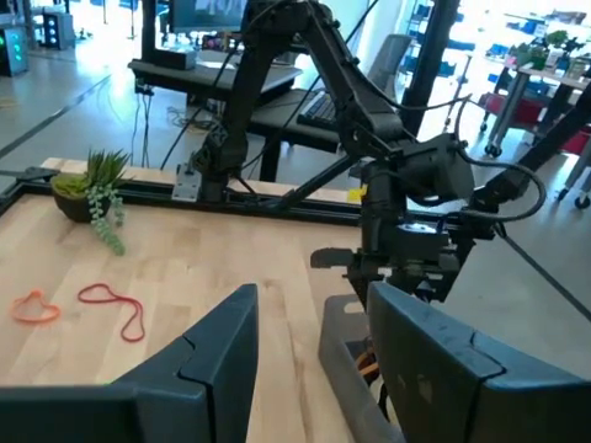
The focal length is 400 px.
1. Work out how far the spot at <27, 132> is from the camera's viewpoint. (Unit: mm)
Its depth is about 2943 mm.
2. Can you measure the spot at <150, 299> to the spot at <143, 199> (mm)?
roughly 286 mm
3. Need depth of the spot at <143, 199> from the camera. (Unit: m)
Roughly 0.778 m.
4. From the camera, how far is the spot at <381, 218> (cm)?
Around 46.5 cm.
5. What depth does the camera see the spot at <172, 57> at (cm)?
I'd estimate 124.9 cm.
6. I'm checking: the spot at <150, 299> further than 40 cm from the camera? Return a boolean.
true
